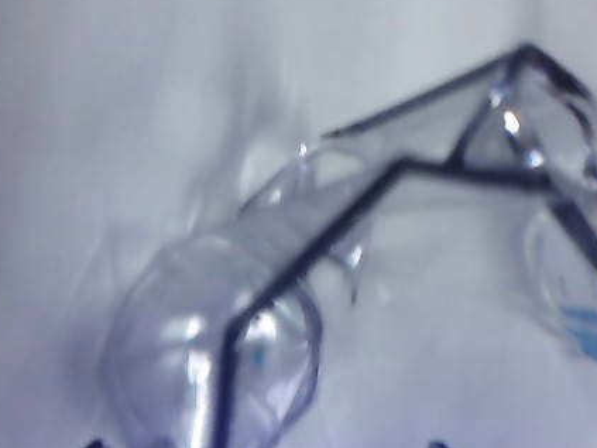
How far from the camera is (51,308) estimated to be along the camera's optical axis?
0.532 feet

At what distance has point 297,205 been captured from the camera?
7.58 inches

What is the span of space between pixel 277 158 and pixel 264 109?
0.015 meters

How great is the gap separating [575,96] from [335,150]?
11.4cm

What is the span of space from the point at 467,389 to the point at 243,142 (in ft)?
0.365

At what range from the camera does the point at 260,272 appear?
18.6cm

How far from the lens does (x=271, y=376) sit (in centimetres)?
18.5

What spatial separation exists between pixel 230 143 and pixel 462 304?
0.096 m

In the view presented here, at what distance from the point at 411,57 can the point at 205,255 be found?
9.9 cm

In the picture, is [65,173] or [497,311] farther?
[497,311]

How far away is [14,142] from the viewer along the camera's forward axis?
0.161 meters

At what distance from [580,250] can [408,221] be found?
5.8 centimetres

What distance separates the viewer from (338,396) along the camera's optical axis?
0.636 ft

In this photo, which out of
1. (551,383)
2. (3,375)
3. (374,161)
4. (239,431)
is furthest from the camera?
(551,383)

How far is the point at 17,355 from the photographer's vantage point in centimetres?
15.8

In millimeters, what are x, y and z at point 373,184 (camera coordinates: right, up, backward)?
(24, 13, -205)

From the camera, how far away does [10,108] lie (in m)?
0.161

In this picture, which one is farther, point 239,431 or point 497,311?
point 497,311

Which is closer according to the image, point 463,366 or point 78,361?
point 78,361

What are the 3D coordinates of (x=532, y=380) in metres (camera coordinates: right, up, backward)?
(0.083, -0.056, -0.228)

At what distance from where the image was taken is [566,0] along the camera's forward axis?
9.94 inches

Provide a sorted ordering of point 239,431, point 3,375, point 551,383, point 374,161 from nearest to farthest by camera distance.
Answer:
point 3,375 → point 239,431 → point 374,161 → point 551,383

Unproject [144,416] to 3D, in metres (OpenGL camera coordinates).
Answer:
(-0.039, -0.049, -0.170)
